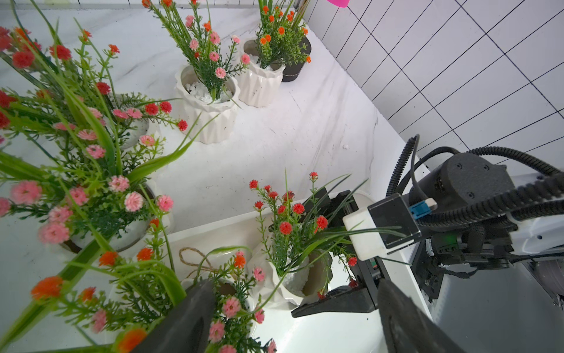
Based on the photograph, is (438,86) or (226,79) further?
(438,86)

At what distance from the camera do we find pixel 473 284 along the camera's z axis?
0.464 meters

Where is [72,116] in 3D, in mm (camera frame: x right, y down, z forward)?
(-150, -39, 135)

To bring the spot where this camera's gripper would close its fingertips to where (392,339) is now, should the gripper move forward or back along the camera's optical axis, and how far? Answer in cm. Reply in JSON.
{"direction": "back", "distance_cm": 2.0}

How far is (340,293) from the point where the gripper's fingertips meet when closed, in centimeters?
13.7

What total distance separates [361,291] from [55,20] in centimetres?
53.9

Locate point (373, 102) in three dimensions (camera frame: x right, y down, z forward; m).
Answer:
(0.281, -0.236, 0.673)

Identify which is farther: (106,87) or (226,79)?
(226,79)

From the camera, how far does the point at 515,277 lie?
55.2 cm

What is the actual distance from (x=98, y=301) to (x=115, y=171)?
75 mm

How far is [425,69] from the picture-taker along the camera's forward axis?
0.547 metres

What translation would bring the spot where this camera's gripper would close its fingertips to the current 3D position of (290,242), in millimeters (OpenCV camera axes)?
(-1, 4, 80)

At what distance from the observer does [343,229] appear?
0.532ft

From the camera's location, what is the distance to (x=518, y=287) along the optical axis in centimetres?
53.5

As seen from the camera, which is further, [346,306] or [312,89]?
[312,89]

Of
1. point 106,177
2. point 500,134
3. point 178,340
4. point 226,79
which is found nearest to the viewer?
point 178,340

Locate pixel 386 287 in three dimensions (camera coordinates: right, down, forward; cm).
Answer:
(4.0, 4.3, 8.3)

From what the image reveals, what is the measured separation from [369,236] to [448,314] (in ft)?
1.400

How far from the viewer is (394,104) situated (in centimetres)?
63.2

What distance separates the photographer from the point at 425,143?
24.47 inches

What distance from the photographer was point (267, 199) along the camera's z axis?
19.8 centimetres

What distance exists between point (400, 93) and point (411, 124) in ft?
0.323

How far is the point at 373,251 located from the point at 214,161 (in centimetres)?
26.5

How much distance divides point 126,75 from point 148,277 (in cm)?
33.1

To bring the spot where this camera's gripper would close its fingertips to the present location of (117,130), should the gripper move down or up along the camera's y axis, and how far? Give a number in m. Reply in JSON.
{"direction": "up", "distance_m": 0.084}

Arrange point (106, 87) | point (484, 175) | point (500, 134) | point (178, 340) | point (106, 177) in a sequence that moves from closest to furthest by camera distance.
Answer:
point (178, 340)
point (106, 177)
point (106, 87)
point (484, 175)
point (500, 134)

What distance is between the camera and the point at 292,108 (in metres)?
0.449
